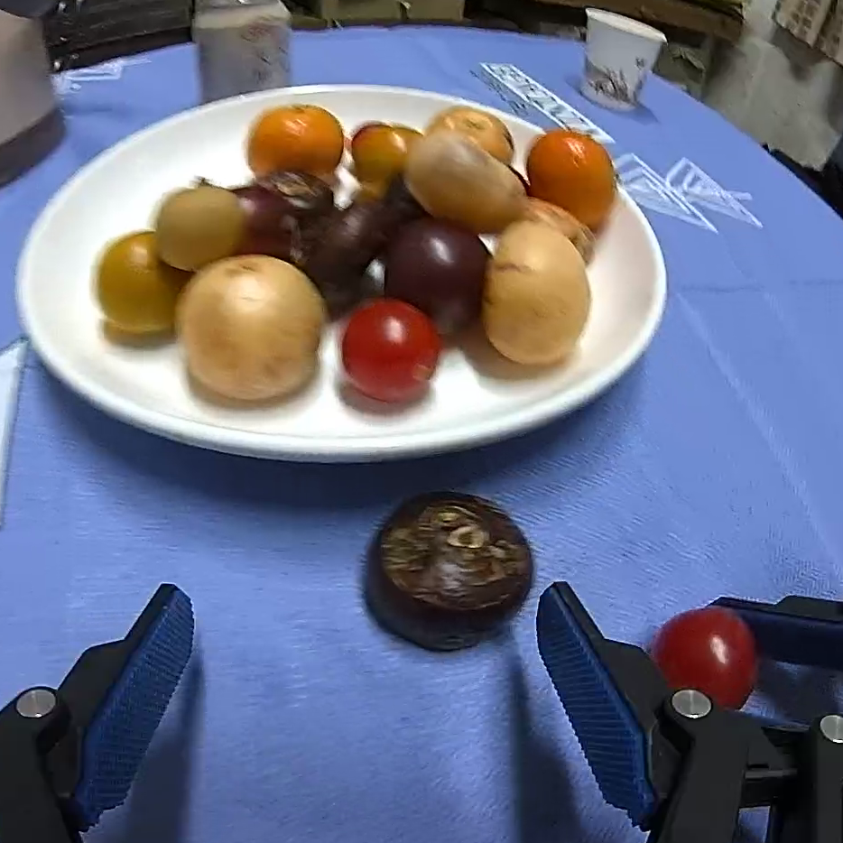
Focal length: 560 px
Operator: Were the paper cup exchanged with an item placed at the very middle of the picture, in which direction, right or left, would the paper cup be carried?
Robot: left
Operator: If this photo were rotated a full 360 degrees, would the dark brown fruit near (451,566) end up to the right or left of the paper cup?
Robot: left
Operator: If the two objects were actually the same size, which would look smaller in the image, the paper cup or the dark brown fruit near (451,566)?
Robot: the paper cup
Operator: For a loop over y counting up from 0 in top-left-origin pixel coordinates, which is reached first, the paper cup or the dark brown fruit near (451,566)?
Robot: the paper cup
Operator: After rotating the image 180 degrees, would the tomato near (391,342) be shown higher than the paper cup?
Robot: yes
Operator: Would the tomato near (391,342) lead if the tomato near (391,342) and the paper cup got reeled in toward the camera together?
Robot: yes
